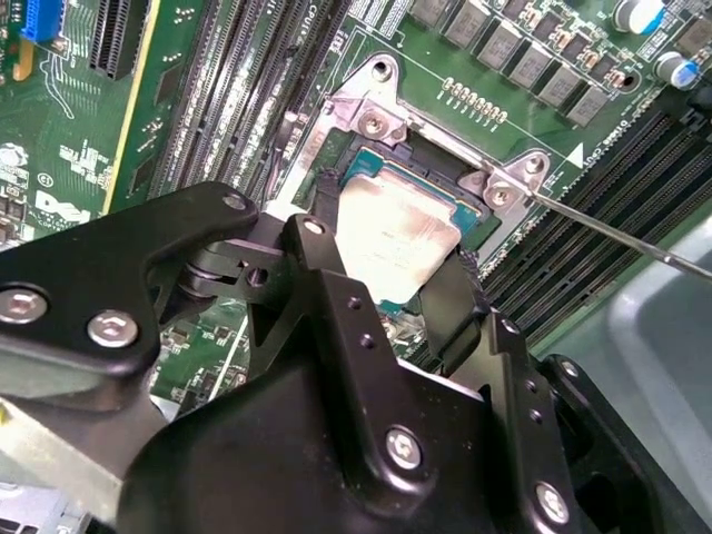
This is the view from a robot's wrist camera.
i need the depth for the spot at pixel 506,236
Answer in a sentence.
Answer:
That's 0.155 metres.
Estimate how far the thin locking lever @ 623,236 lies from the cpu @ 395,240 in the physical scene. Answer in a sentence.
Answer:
It's about 0.066 metres.
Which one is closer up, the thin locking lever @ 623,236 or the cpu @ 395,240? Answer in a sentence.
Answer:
The thin locking lever is closer.
